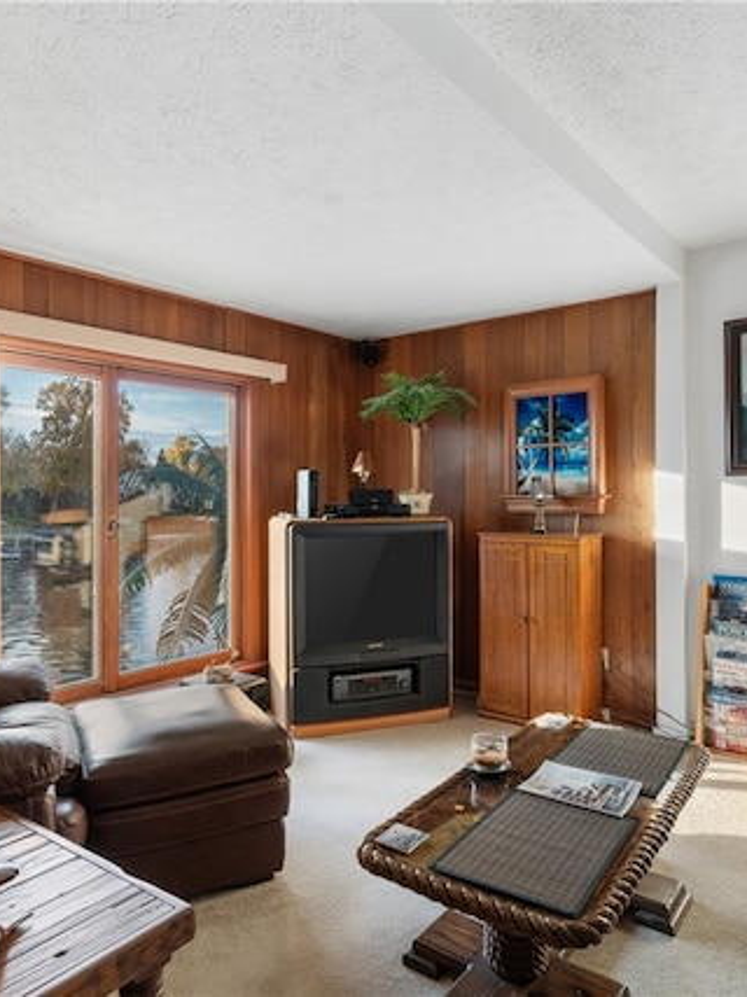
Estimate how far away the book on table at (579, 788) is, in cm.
176.2
